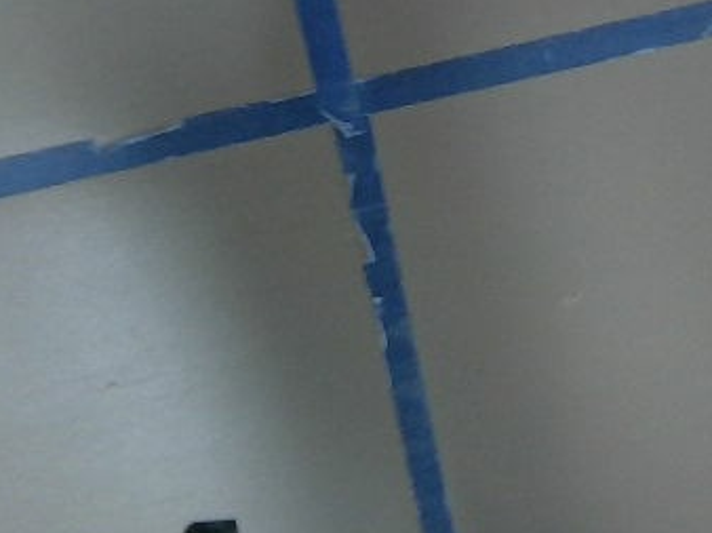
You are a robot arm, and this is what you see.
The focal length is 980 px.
1. How far off is point (x=432, y=458) from whoever took this picture?
[1] 20 cm [2] 30 cm [3] 47 cm [4] 72 cm
2
2. What is the distance between the camera and point (x=546, y=489)?
[1] 31 cm [2] 56 cm [3] 99 cm
1
3. Is point (x=592, y=268) less than 60 cm from the camera?
[1] No [2] Yes
2
4. Checking: how far is point (x=249, y=85) from my camera right now?
[1] 25 cm [2] 43 cm
1
5. In this image, which is closer: point (x=321, y=426) or point (x=127, y=87)?
[1] point (x=321, y=426) [2] point (x=127, y=87)
2
6. what depth is point (x=479, y=121) at
[1] 16 cm [2] 10 cm [3] 7 cm [4] 26 cm
4
